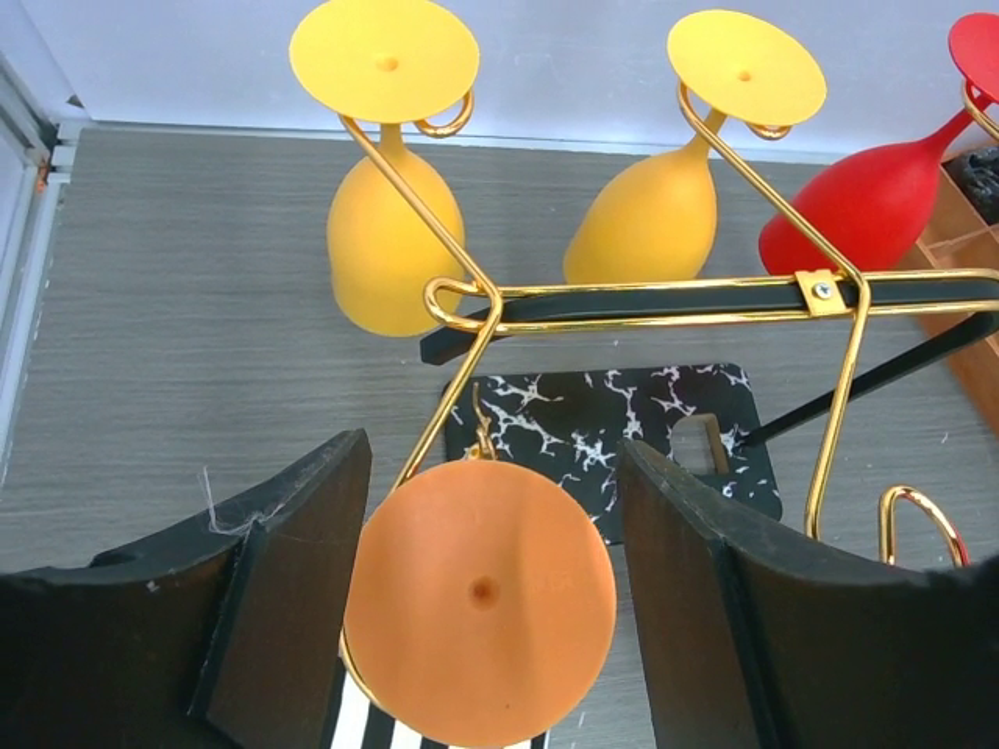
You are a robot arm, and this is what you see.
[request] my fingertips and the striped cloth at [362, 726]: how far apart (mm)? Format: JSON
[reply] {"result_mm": 333}
